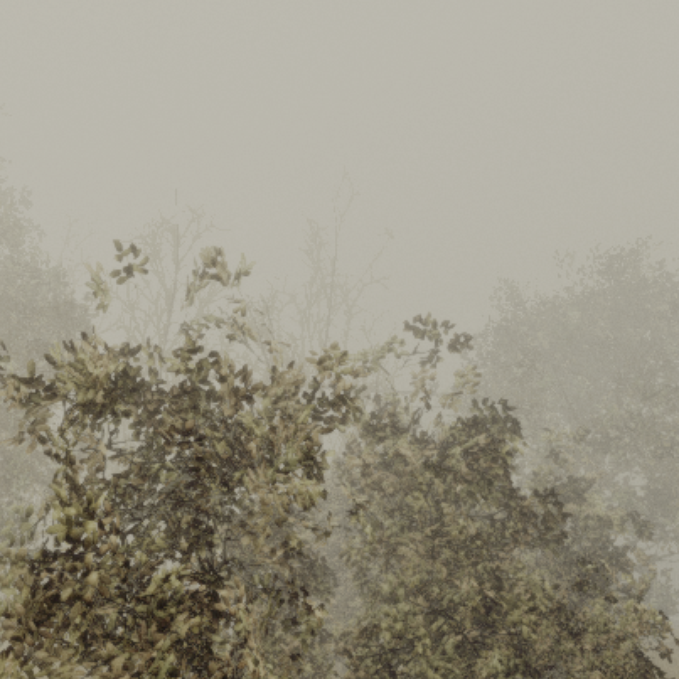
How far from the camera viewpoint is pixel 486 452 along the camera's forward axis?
23.1 ft

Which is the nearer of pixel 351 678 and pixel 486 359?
pixel 351 678

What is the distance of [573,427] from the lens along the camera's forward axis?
815 inches

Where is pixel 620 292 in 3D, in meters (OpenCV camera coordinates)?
(9.79, -1.64, 19.50)

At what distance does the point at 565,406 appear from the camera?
19795 millimetres

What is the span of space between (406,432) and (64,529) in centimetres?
526

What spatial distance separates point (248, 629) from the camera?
15.8 ft

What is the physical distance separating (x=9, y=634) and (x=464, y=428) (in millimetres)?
5669

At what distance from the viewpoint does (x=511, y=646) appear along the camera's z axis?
263 inches

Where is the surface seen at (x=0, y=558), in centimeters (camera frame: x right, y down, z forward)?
(-299, 194, 460)

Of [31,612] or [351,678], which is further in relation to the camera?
[351,678]

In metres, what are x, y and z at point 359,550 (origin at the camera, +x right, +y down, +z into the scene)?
(0.30, 3.46, 8.90)

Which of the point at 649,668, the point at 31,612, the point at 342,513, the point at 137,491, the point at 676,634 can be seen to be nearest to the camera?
the point at 31,612

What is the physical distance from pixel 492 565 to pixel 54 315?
1093cm

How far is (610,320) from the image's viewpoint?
66.2 ft

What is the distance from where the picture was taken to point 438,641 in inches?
275

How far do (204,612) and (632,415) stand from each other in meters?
13.9

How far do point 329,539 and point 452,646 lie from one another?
28.4 ft

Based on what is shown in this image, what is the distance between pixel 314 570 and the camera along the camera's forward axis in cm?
910

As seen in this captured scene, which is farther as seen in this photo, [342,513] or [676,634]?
[676,634]

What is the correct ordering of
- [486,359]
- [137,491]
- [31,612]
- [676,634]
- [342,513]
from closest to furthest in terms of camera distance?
[31,612], [137,491], [342,513], [486,359], [676,634]

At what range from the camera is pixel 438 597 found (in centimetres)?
781
